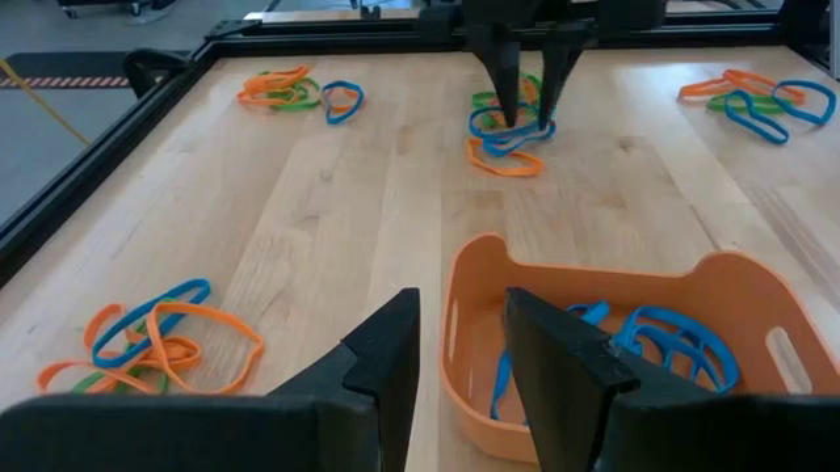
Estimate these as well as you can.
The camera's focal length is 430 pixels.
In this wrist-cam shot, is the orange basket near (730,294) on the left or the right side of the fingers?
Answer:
Right.
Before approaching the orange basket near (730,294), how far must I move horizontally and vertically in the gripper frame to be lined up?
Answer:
Right by 14.4 cm / down by 4.3 cm.
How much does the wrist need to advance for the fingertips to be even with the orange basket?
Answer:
Approx. 9.4 cm.
